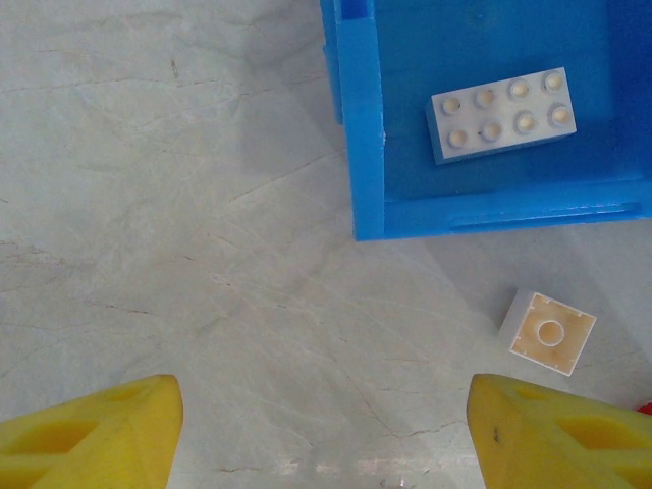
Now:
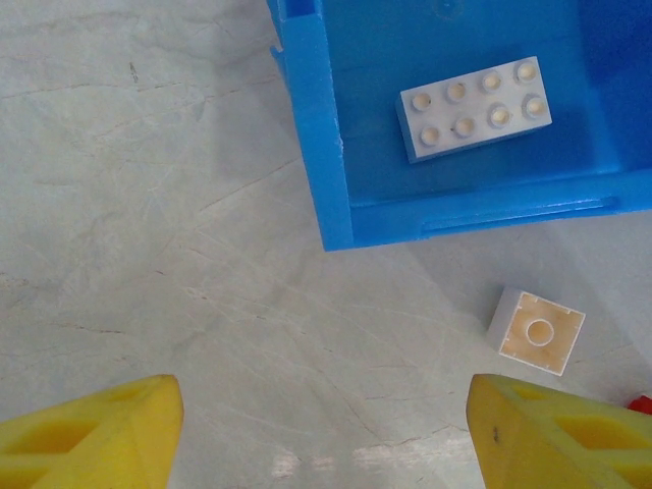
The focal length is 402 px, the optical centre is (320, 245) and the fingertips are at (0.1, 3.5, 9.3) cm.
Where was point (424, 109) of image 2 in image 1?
[453, 113]
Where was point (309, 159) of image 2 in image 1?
[353, 149]
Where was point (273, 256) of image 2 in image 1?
[296, 247]
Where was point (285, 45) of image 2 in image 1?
[339, 44]
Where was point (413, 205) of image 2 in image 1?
[439, 201]
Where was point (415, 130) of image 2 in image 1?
[443, 133]
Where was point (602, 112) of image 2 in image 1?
[626, 123]
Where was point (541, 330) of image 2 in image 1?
[552, 331]
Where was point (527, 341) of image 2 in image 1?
[537, 341]
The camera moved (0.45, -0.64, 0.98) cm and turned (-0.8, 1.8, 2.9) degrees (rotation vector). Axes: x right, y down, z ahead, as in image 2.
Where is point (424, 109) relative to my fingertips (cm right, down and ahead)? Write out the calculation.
Same point in image 1: (453, 113)
Lens distortion: small
With the camera's turn undone = (453, 113) rotated by (0.8, -1.8, -2.9) degrees = (433, 102)
Shift in x = 433 - 424 = 9 px, too small to triangulate
Estimated depth ≈ 18.0 cm
Right of the camera = (x - centre x) * depth / focal length = (424 - 320) * 18.0 / 402 = 4.7 cm
Down from the camera = (y - centre y) * depth / focal length = (109 - 245) * 18.0 / 402 = -6.1 cm
From the fingertips = (right, down, depth) - fingertips = (4.7, -6.1, 18.0) - (0.1, 3.5, 9.3) = (4.6, -9.6, 8.7) cm
Between the fingers? no
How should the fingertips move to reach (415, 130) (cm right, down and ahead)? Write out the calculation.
Same point in image 1: (443, 133)
Lens distortion: small
With the camera's turn undone = (443, 133) rotated by (0.8, -1.8, -2.9) degrees = (424, 122)
Shift in x = 424 - 415 = 9 px, too small to triangulate
Estimated depth ≈ 18.4 cm
Right of the camera = (x - centre x) * depth / focal length = (415 - 320) * 18.4 / 402 = 4.3 cm
Down from the camera = (y - centre y) * depth / focal length = (130 - 245) * 18.4 / 402 = -5.3 cm
From the fingertips = (right, down, depth) - fingertips = (4.3, -5.3, 18.4) - (0.1, 3.5, 9.3) = (4.2, -8.8, 9.1) cm
Between the fingers? no
